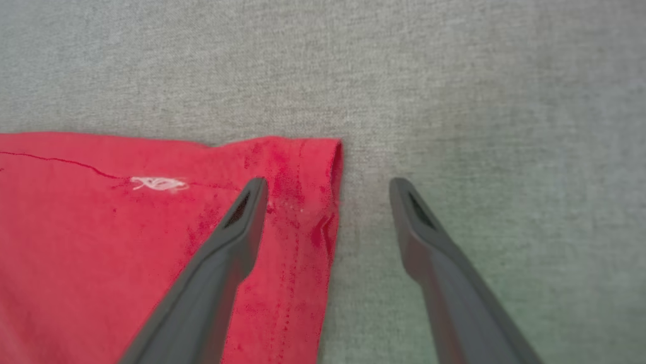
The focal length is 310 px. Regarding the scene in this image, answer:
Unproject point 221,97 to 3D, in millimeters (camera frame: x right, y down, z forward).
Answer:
(-45, -38, 136)

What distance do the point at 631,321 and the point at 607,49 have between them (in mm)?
88

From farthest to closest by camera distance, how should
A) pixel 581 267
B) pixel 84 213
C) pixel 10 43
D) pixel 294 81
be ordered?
pixel 10 43, pixel 84 213, pixel 294 81, pixel 581 267

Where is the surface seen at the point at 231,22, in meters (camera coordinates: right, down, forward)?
(-0.043, -0.075, 0.141)

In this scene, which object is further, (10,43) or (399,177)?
(10,43)

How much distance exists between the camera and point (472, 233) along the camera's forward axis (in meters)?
0.105

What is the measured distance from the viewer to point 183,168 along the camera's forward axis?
0.138 metres

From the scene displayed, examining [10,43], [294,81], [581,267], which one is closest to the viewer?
[581,267]

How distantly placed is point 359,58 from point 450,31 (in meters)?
0.035

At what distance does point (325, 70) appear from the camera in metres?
0.125

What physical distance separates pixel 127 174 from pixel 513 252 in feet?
0.542

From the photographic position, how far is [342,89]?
0.122 metres

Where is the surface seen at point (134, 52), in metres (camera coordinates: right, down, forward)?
(-0.098, -0.067, 0.155)

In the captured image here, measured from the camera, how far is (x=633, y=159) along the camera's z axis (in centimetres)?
9.5

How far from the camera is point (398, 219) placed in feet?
0.313

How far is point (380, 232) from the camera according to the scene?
4.41 inches

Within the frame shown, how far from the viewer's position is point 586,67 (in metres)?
0.101

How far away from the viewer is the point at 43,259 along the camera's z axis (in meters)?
0.160

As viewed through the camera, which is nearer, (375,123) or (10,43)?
(375,123)

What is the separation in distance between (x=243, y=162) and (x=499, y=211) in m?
0.097

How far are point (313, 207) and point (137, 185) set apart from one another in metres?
0.090

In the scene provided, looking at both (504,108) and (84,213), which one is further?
(84,213)

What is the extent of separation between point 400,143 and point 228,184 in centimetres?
7.3
